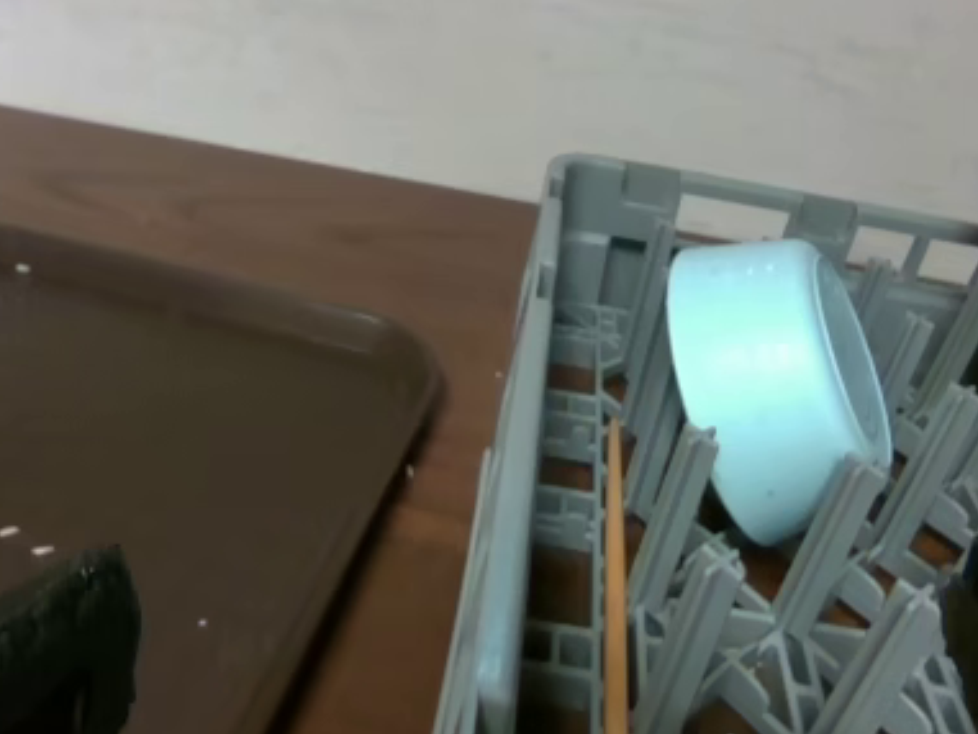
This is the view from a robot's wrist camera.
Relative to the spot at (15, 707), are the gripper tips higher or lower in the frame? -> higher
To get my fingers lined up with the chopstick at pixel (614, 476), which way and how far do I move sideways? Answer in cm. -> right: 3.4
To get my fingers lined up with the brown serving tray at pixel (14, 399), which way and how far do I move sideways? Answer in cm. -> left: 21.8
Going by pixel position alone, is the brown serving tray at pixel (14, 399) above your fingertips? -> yes
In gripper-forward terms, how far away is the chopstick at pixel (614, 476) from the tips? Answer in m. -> 0.210
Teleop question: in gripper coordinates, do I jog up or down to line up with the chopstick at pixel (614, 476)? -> down
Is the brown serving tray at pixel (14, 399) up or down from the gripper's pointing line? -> down
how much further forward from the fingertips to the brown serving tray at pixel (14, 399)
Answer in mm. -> 228
